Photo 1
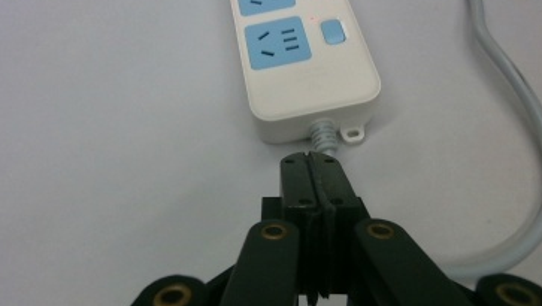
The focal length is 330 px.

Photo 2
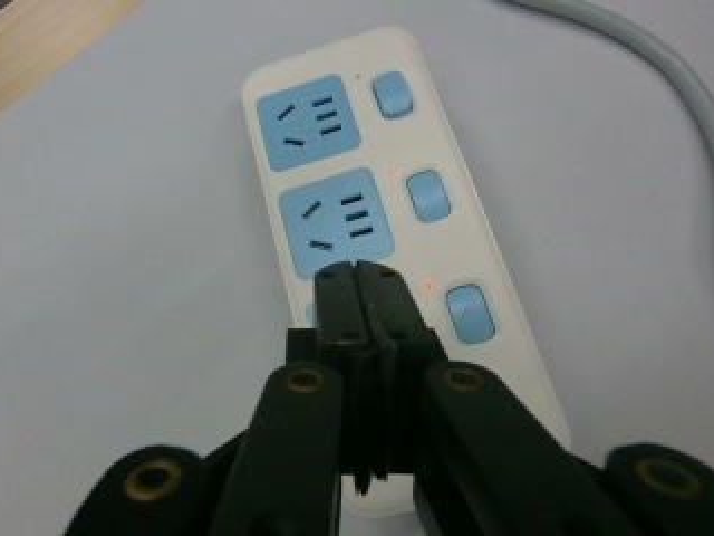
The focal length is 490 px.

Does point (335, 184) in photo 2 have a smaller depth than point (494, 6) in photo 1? yes
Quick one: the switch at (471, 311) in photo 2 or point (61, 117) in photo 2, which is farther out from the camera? point (61, 117) in photo 2
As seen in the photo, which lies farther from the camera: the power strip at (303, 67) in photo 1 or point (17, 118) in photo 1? point (17, 118) in photo 1
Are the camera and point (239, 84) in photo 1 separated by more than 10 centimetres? yes
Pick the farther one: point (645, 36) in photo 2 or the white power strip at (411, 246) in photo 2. point (645, 36) in photo 2
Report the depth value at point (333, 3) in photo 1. 19.6 centimetres
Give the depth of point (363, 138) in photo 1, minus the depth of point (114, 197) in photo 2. -2.9 centimetres
